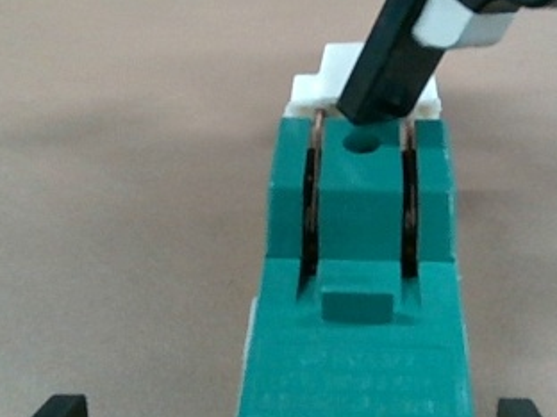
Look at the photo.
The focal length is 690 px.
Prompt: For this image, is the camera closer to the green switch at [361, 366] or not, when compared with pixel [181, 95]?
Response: yes

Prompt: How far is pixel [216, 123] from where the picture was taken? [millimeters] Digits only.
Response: 251

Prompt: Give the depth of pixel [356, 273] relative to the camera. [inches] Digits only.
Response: 5.7

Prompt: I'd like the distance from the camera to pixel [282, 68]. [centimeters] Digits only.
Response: 27.9

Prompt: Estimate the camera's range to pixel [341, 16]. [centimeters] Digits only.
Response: 31.1

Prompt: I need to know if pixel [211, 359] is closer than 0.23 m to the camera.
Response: yes

